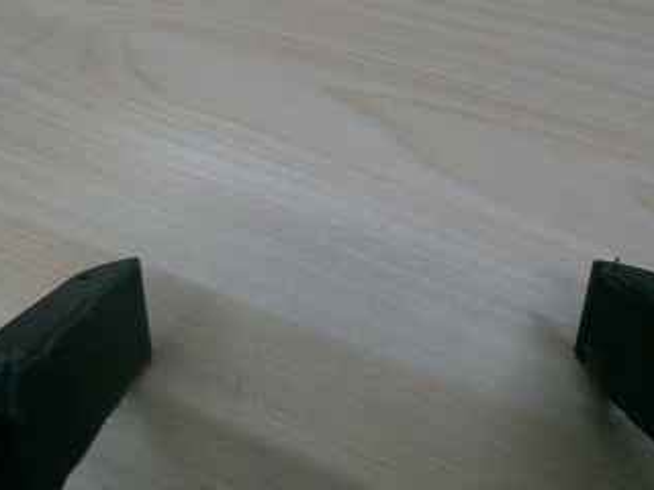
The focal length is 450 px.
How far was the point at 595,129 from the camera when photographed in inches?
5.03

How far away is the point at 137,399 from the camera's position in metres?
0.093

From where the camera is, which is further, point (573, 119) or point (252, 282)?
point (573, 119)

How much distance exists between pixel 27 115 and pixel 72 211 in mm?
39

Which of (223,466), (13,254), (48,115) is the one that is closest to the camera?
(223,466)

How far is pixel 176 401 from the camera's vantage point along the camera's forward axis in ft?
0.305

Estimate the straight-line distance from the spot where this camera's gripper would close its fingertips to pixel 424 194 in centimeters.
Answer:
2.7

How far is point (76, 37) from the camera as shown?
14.4 centimetres

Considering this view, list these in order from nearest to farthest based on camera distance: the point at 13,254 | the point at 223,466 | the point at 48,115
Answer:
1. the point at 223,466
2. the point at 13,254
3. the point at 48,115

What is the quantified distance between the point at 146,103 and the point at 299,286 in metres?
0.075

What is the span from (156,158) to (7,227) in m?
0.041

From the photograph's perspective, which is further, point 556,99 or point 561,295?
point 556,99

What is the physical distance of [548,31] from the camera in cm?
14.7

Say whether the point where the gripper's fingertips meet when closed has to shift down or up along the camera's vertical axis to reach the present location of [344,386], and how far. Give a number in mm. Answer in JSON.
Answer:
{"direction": "down", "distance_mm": 24}

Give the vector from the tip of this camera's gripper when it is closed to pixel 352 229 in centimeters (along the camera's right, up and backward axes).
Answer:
(-0.1, 1.0, 0.0)

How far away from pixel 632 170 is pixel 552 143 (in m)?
0.022

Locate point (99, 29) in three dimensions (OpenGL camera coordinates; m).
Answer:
(-0.076, 0.072, -0.146)

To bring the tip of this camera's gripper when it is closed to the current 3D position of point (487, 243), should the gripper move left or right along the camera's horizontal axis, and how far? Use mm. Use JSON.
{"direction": "right", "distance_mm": 32}

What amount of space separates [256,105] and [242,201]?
0.034 m

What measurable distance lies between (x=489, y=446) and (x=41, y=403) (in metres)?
0.080

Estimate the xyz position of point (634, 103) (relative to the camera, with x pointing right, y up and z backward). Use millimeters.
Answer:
(92, 42, -132)

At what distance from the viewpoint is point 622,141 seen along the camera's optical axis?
4.95 inches

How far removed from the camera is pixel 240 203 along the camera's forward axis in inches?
4.55

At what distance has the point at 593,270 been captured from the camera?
80 millimetres

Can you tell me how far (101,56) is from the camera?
0.460 ft

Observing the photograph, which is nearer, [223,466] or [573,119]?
[223,466]

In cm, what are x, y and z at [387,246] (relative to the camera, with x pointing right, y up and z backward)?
(1.5, 0.0, -11.0)
